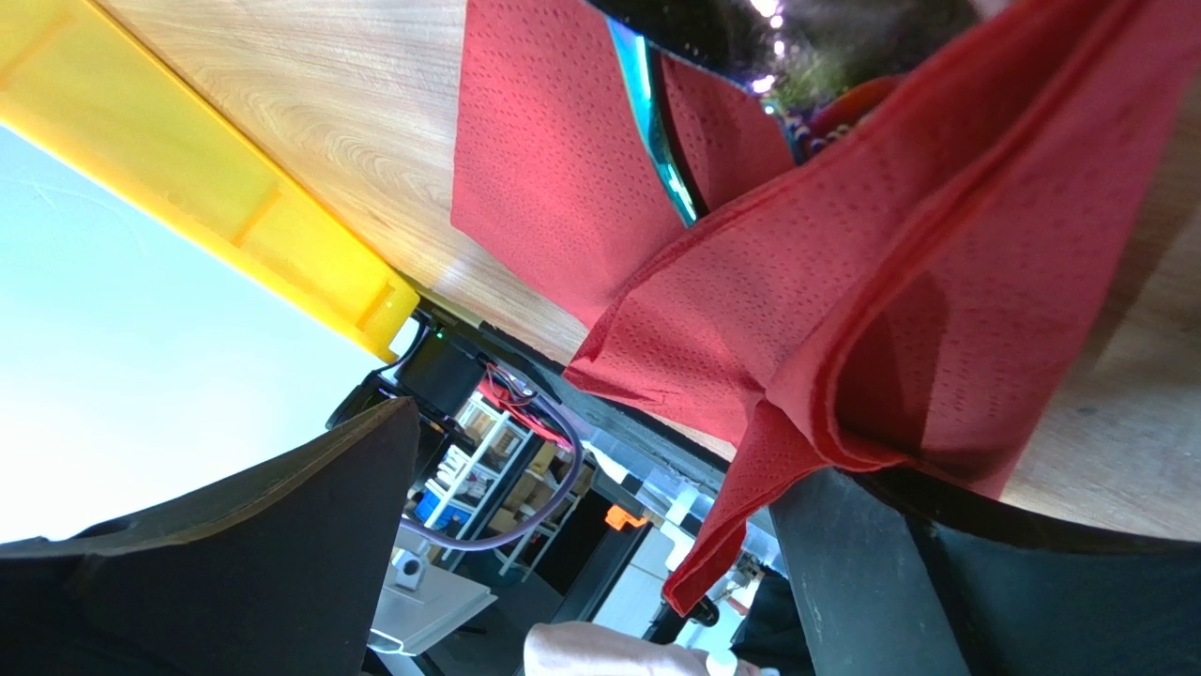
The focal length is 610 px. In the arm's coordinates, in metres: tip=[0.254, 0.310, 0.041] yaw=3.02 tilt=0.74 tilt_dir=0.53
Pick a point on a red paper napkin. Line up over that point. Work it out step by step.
Red paper napkin: pixel (848, 330)
Going straight down, the gripper lands at: (625, 356)
Error right in the picture ≈ 0.030 m
Error up in the picture ≈ 0.071 m
Picture right, in the arm's axes = (cos(yaw), sin(yaw)) = (cos(3.02), sin(3.02)) = (-0.993, 0.121)
Picture up, in the arm's axes = (-sin(yaw), cos(yaw)) = (-0.121, -0.993)
Move = error right × picture right + error up × picture up = 0.030 × (-0.993, 0.121) + 0.071 × (-0.121, -0.993) = (-0.038, -0.067) m
Goal = tip + move = (0.254, 0.310) + (-0.038, -0.067) = (0.216, 0.243) m
Distance to move = √((-0.038)² + (-0.067)²) = 0.077 m
Lined up before the move (within 0.02 m)? 0.077 ≥ 0.02, so no
